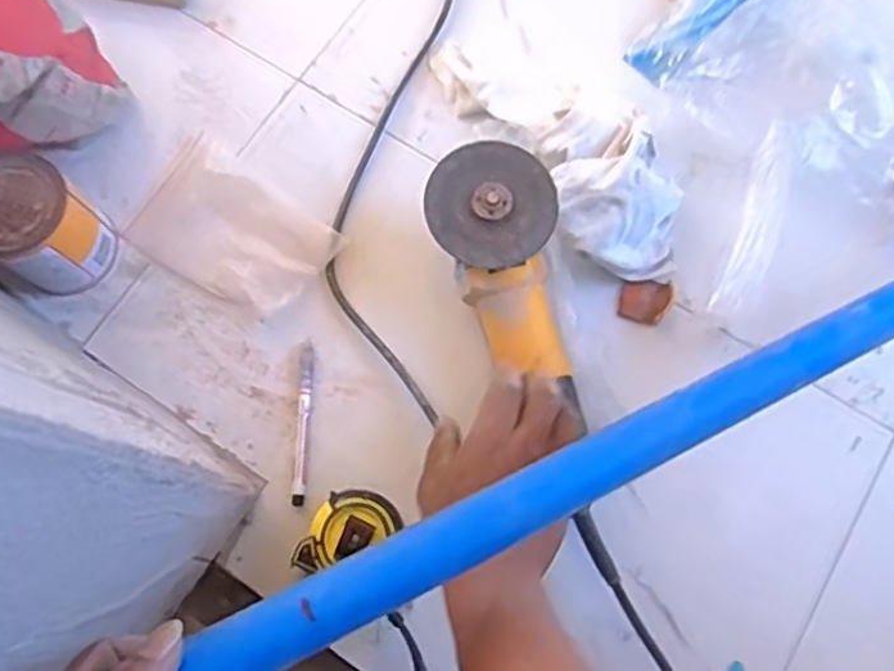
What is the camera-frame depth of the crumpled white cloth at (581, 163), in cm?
67.5
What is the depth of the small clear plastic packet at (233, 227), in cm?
67.7
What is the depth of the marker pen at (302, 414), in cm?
63.1
